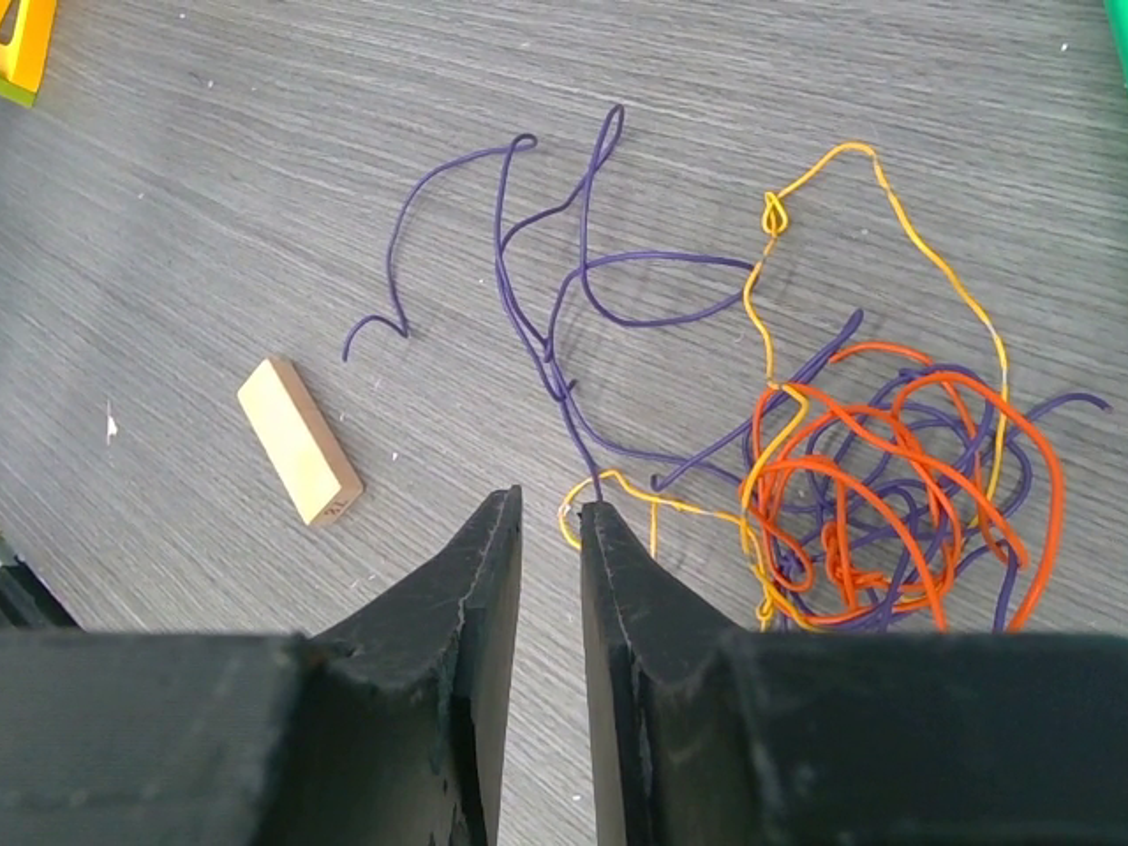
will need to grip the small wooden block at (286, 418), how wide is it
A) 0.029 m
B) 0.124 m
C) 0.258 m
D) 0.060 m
A) 0.029 m
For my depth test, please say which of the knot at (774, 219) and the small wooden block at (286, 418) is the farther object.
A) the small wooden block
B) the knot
A) the small wooden block
